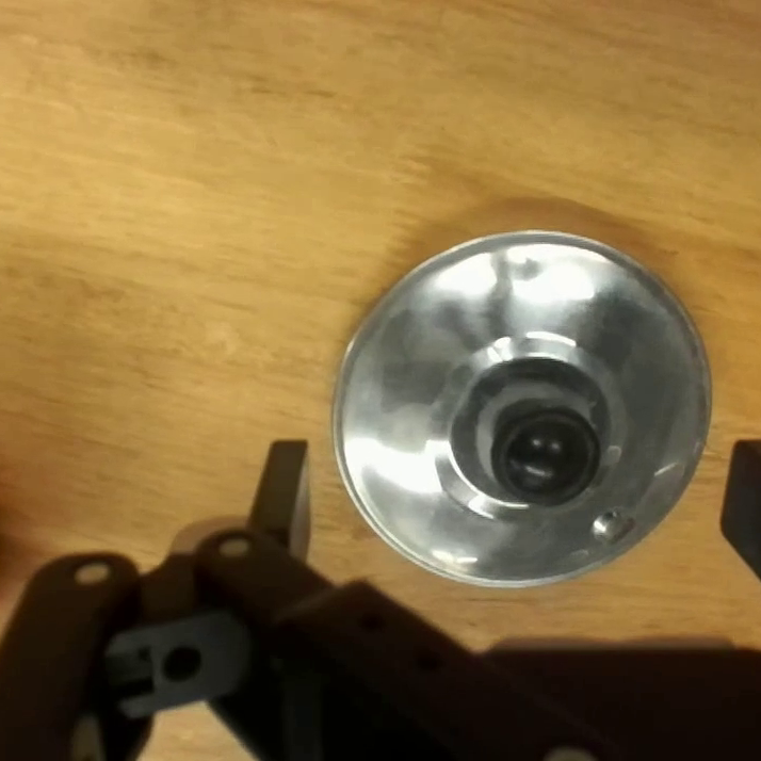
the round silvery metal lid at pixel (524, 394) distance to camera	19 cm
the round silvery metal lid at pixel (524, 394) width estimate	10 cm
